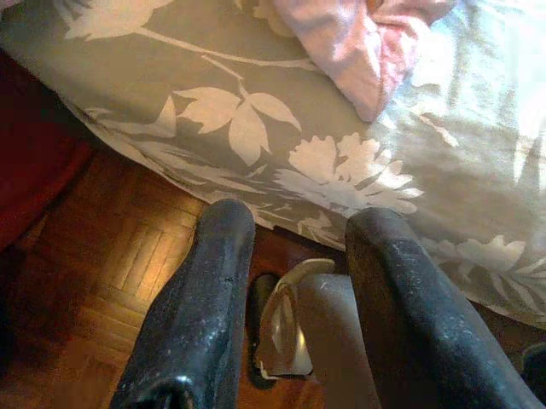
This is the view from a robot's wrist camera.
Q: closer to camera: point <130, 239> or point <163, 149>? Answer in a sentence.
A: The closer one is point <163, 149>.
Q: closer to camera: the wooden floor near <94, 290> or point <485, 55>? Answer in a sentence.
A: The closer one is point <485, 55>.
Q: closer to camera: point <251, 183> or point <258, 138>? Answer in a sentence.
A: The closer one is point <258, 138>.
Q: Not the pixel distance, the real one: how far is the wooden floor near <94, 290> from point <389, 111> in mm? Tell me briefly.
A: 606 millimetres
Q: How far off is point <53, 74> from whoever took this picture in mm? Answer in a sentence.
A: That's 223 millimetres.
